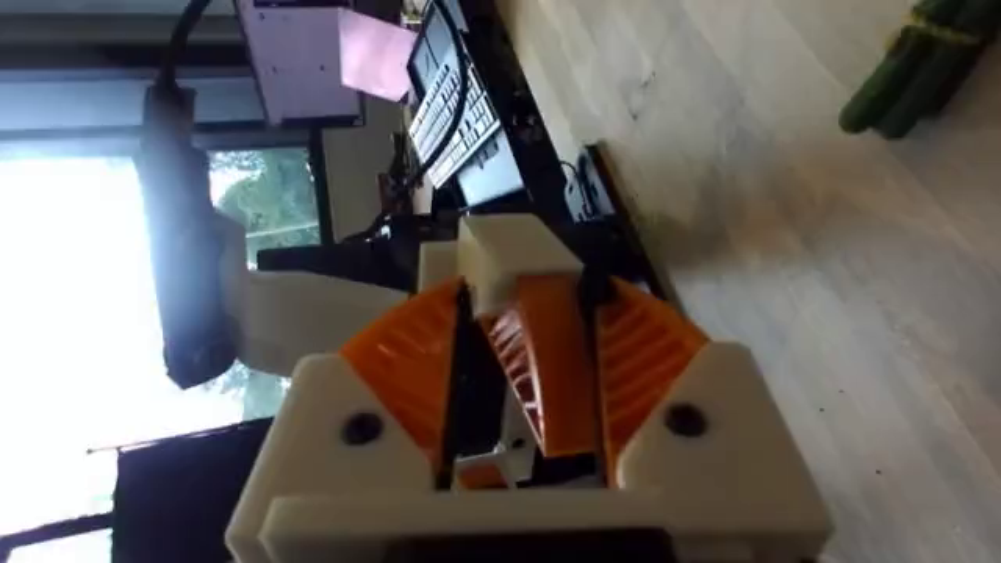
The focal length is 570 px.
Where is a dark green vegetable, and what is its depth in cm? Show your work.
Pixel: (918, 77)
Opposite edges: (890, 44), (957, 90)
Apparent size = sqrt((957 - 890)^2 + (90 - 44)^2) = 81 px
Actual size ≈ 3.3 cm
Depth = focal length * actual size / apparent size = 570 * 3.3 / 81 = 23.2 cm
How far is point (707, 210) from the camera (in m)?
0.37
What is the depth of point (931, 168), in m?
0.24
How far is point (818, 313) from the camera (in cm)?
29.7
